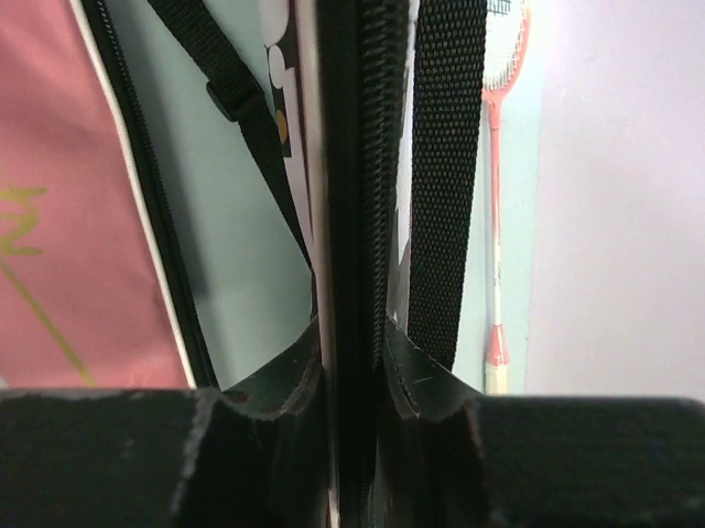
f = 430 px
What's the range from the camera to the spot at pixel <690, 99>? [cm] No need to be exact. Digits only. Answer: 40
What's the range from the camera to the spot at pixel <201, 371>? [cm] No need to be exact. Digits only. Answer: 18
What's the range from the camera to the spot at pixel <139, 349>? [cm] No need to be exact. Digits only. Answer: 17
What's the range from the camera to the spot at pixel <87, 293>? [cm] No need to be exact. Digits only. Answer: 15
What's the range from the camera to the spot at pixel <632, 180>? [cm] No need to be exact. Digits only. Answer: 44
